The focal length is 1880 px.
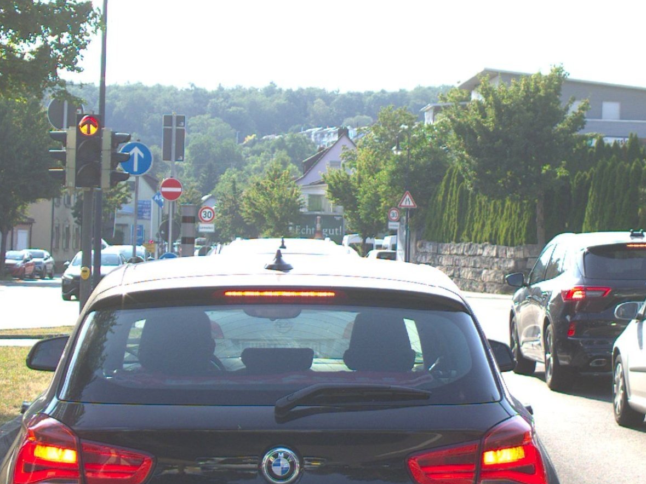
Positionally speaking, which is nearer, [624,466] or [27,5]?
[624,466]

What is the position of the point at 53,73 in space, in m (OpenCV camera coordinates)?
(-2.49, -1.55, 17.32)

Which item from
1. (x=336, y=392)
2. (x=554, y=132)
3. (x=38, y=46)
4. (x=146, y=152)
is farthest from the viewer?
(x=554, y=132)

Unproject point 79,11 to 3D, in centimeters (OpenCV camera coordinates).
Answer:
(-223, -210, 1716)

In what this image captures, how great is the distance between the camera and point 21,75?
17.2 meters

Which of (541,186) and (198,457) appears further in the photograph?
(541,186)

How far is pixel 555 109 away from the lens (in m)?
62.5

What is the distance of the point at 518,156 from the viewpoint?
61809mm

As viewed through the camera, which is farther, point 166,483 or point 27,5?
point 27,5

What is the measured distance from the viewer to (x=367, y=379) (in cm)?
566

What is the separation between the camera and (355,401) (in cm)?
556

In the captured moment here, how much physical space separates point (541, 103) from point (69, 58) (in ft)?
150

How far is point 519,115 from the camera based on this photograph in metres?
62.2

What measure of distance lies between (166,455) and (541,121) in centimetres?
5671

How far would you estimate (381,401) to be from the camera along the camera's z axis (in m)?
5.67

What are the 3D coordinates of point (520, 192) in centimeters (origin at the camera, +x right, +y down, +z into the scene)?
(649, -163, 6208)

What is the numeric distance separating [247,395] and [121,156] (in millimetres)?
23783

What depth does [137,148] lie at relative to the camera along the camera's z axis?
107ft

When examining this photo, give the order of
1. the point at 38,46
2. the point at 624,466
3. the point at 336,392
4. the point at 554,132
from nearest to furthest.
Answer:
1. the point at 336,392
2. the point at 624,466
3. the point at 38,46
4. the point at 554,132

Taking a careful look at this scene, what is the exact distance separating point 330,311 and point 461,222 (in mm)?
74501

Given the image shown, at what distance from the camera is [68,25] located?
16620 mm

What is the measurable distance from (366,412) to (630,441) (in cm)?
954

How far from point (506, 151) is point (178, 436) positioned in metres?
57.3
